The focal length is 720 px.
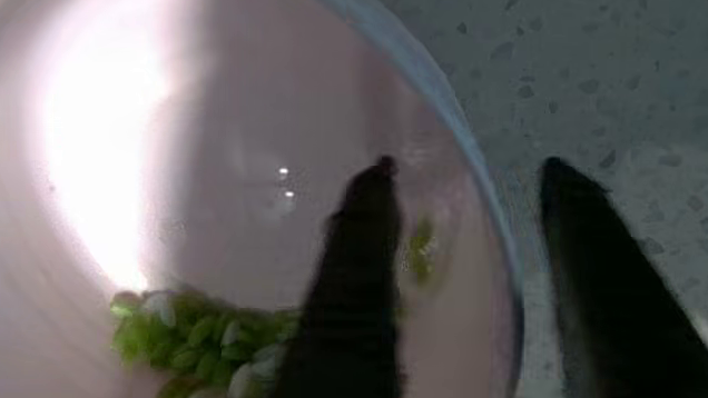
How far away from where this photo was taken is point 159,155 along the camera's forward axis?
16.6 centimetres

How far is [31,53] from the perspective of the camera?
152 millimetres

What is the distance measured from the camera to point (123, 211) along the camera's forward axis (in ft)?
0.568

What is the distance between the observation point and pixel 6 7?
14.1 centimetres

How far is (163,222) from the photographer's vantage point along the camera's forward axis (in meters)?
0.174

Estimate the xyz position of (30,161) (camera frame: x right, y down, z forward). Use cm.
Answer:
(-7.0, -0.8, 16.4)

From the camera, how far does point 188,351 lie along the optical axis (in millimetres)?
176

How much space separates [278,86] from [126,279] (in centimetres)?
6.5

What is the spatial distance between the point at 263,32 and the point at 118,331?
0.271 feet

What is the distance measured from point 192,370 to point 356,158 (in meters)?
0.067

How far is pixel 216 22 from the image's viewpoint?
0.482 ft

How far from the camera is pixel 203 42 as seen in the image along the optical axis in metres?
0.150

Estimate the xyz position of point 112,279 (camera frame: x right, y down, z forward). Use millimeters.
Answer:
(-58, 20, 180)
